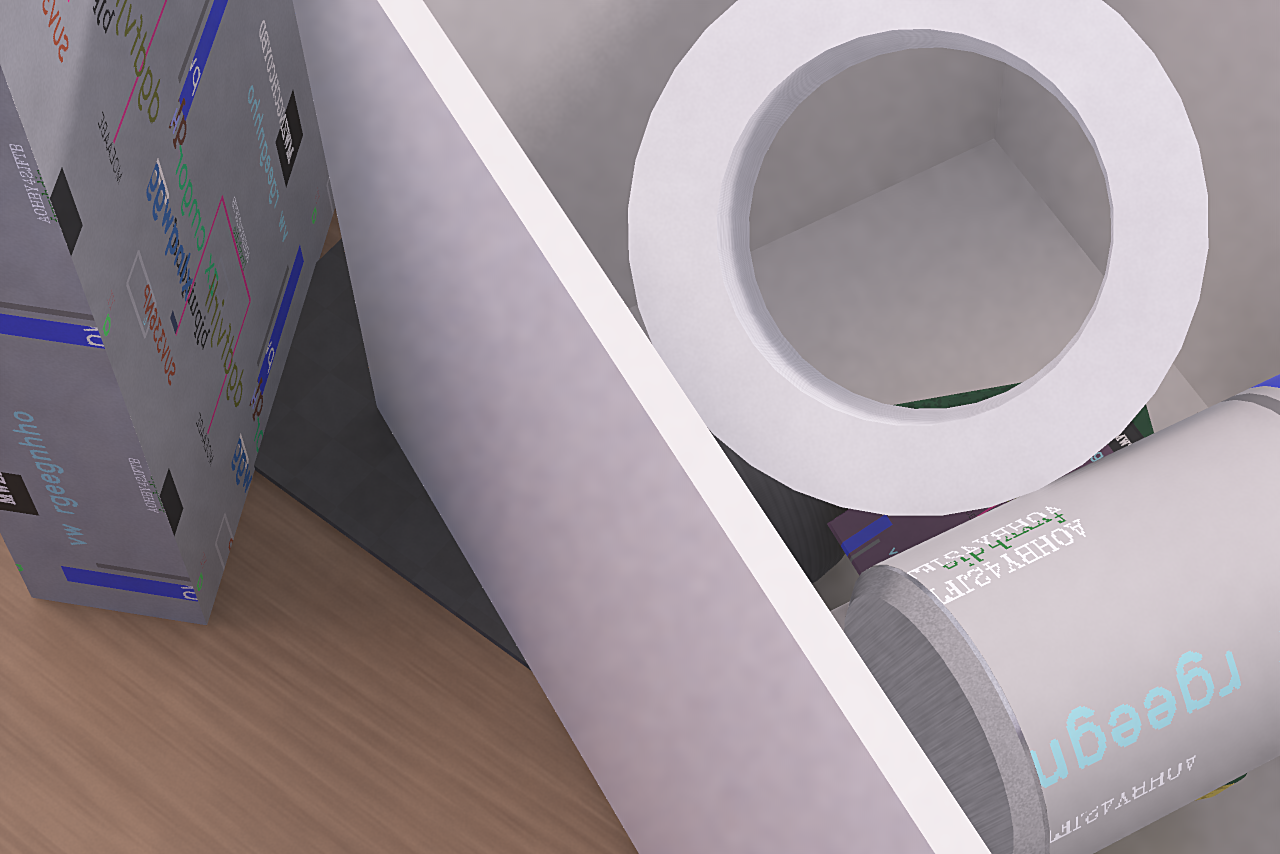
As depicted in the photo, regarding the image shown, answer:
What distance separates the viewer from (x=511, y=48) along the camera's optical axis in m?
0.574

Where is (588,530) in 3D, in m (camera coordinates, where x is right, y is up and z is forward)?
(-0.010, -0.021, 0.497)

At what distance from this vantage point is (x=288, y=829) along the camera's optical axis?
61.6cm

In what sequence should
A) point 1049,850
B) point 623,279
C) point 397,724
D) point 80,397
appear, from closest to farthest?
point 1049,850 < point 80,397 < point 397,724 < point 623,279

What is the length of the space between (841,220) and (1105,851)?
197 mm

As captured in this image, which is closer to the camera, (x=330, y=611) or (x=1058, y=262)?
(x=330, y=611)

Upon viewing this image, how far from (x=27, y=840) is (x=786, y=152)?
0.863ft

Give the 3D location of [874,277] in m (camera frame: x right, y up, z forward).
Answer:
(0.065, 0.041, 0.692)

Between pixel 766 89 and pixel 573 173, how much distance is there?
148mm

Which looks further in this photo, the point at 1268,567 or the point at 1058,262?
the point at 1058,262

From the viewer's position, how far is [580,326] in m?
0.430

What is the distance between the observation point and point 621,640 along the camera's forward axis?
515mm

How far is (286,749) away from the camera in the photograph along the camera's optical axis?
24.69 inches

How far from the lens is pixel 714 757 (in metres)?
0.483

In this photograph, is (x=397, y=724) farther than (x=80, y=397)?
Yes

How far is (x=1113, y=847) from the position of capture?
1.978 ft

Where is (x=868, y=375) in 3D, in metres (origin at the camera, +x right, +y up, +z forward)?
(0.062, 0.014, 0.675)

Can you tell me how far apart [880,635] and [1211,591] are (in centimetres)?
6.1

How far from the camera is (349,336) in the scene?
68.9cm

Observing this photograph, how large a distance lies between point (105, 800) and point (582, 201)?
191 mm

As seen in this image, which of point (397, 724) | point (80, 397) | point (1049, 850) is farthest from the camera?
point (397, 724)

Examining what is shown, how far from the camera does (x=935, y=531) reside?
57.0 centimetres

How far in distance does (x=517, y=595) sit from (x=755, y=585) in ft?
0.693
